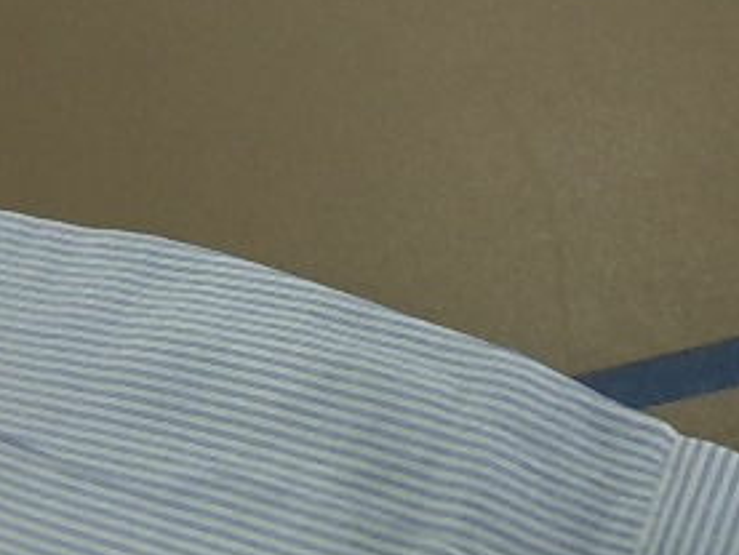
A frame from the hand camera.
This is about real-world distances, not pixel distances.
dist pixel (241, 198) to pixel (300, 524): 3.2 inches
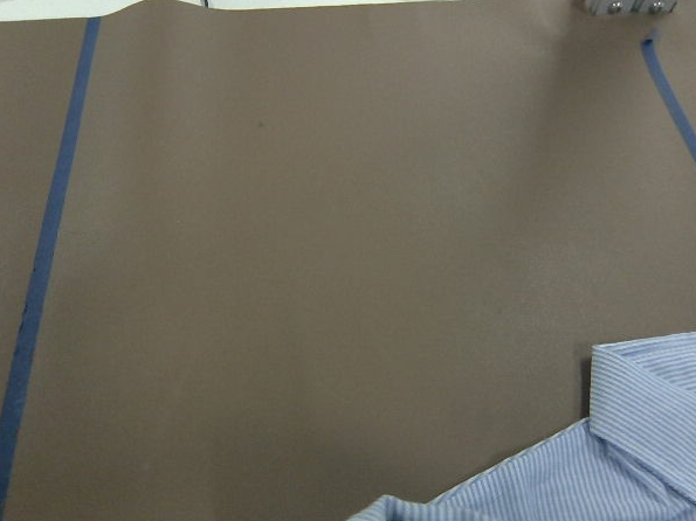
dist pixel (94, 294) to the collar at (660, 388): 11.4 inches
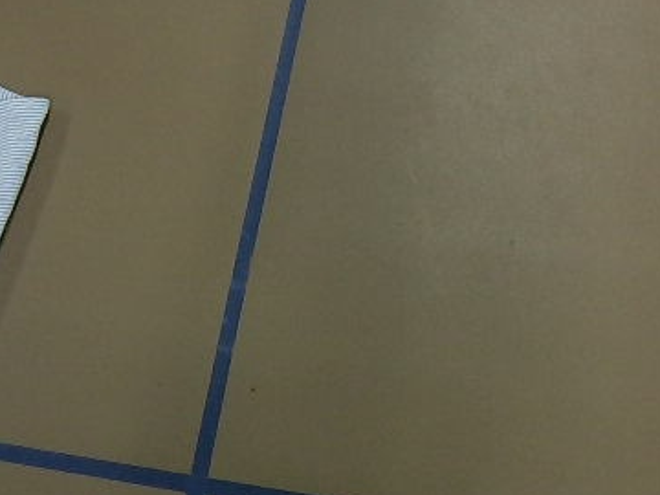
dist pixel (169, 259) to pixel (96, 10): 7.1 inches
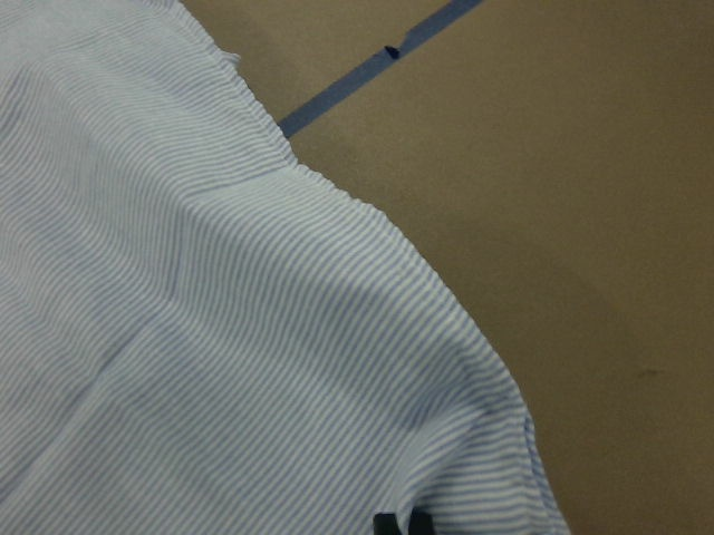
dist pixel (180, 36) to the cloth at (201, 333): 5.1 inches
